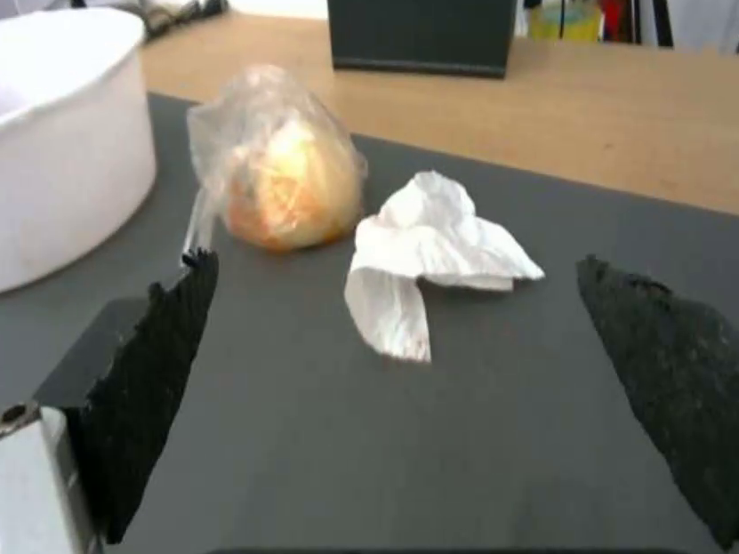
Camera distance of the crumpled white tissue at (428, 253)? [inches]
9.6 inches

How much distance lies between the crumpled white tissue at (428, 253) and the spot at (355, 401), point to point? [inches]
2.9 inches

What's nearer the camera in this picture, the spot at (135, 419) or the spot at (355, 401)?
The spot at (135, 419)

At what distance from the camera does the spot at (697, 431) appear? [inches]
3.2 inches

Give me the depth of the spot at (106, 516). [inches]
3.0 inches

